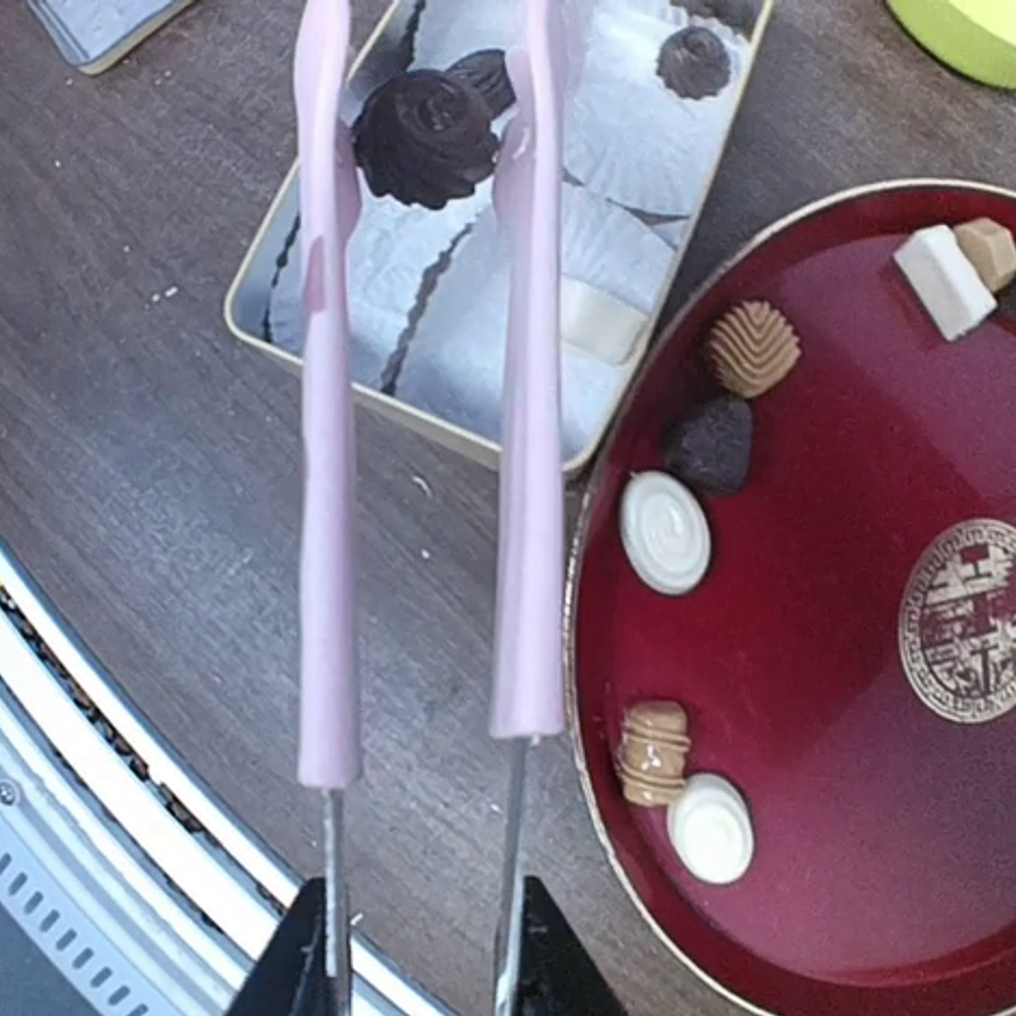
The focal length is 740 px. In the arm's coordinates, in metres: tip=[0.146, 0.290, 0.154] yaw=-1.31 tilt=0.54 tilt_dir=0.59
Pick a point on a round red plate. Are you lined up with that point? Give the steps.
Round red plate: at (913, 897)
Spot straight below the gripper: (506, 722)
Gap right in the image ~ 0.152 m
Gap up in the image ~ -0.077 m
Image right, in the arm's axes = (cos(yaw), sin(yaw)) = (cos(-1.31), sin(-1.31)) = (0.258, -0.966)
Image up, in the arm's axes = (-sin(yaw), cos(yaw)) = (0.966, 0.258)
Move = gap right * image right + gap up * image up = 0.152 * (0.258, -0.966) + (-0.077) * (0.966, 0.258) = (-0.035, -0.167) m
New position = tip + move = (0.146, 0.290) + (-0.035, -0.167) = (0.111, 0.123) m
Distance to move = sqrt((-0.035)**2 + (-0.167)**2) = 0.171 m
Lined up (within 0.02 m)? 0.171 >= 0.02, so no
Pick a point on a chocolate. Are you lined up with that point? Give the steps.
Chocolate: at (692, 66)
Spot straight below the gripper: (506, 722)
Gap right in the image ~ 0.078 m
Gap up in the image ~ 0.223 m
Image right, in the arm's axes = (cos(yaw), sin(yaw)) = (cos(-1.31), sin(-1.31)) = (0.258, -0.966)
Image up, in the arm's axes = (-sin(yaw), cos(yaw)) = (0.966, 0.258)
Move = gap right * image right + gap up * image up = 0.078 * (0.258, -0.966) + 0.223 * (0.966, 0.258) = (0.236, -0.018) m
New position = tip + move = (0.146, 0.290) + (0.236, -0.018) = (0.382, 0.272) m
Distance to move = sqrt(0.236**2 + (-0.018)**2) = 0.237 m
Lined up (within 0.02 m)? 0.237 >= 0.02, so no
